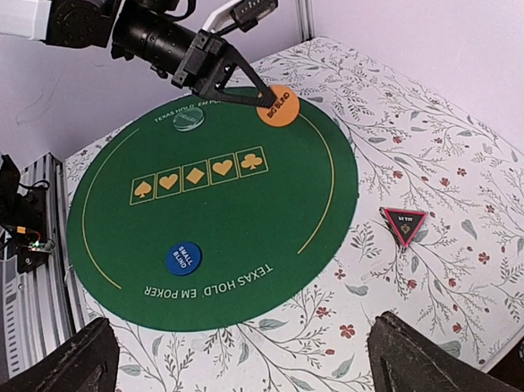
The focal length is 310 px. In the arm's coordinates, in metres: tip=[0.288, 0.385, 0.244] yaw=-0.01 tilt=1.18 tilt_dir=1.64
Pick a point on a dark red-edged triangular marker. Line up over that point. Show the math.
Dark red-edged triangular marker: at (405, 222)
Going straight down, the gripper lands at: (288, 381)
Offset right in the image ≈ 0.165 m
Offset up in the image ≈ 0.161 m
Image right, in the arm's axes = (cos(yaw), sin(yaw)) = (cos(-0.01), sin(-0.01)) = (1.000, -0.010)
Image up, in the arm's axes = (-sin(yaw), cos(yaw)) = (0.010, 1.000)
Move = offset right × image right + offset up × image up = 0.165 × (1.000, -0.010) + 0.161 × (0.010, 1.000) = (0.167, 0.159) m
Goal = tip + move = (0.288, 0.385) + (0.167, 0.159) = (0.455, 0.544) m
Distance to move = √(0.167² + 0.159²) = 0.231 m
Lined up to begin with (within 0.02 m)? 0.231 ≥ 0.02, so no
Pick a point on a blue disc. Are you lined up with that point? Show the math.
Blue disc: at (185, 255)
Going straight down, the gripper lands at: (288, 381)
Offset right in the image ≈ -0.118 m
Offset up in the image ≈ 0.162 m
Image right, in the arm's axes = (cos(yaw), sin(yaw)) = (cos(-0.01), sin(-0.01)) = (1.000, -0.010)
Image up, in the arm's axes = (-sin(yaw), cos(yaw)) = (0.010, 1.000)
Move = offset right × image right + offset up × image up = -0.118 × (1.000, -0.010) + 0.162 × (0.010, 1.000) = (-0.116, 0.163) m
Goal = tip + move = (0.288, 0.385) + (-0.116, 0.163) = (0.172, 0.548) m
Distance to move = √((-0.116)² + 0.163²) = 0.200 m
Lined up (within 0.02 m)? 0.200 ≥ 0.02, so no
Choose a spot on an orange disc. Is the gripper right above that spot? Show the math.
Orange disc: at (284, 111)
Going straight down, the gripper lands at: (288, 381)
Offset right in the image ≈ 0.034 m
Offset up in the image ≈ 0.257 m
Image right, in the arm's axes = (cos(yaw), sin(yaw)) = (cos(-0.01), sin(-0.01)) = (1.000, -0.010)
Image up, in the arm's axes = (-sin(yaw), cos(yaw)) = (0.010, 1.000)
Move = offset right × image right + offset up × image up = 0.034 × (1.000, -0.010) + 0.257 × (0.010, 1.000) = (0.037, 0.257) m
Goal = tip + move = (0.288, 0.385) + (0.037, 0.257) = (0.325, 0.642) m
Distance to move = √(0.037² + 0.257²) = 0.260 m
Lined up (within 0.02 m)? 0.260 ≥ 0.02, so no
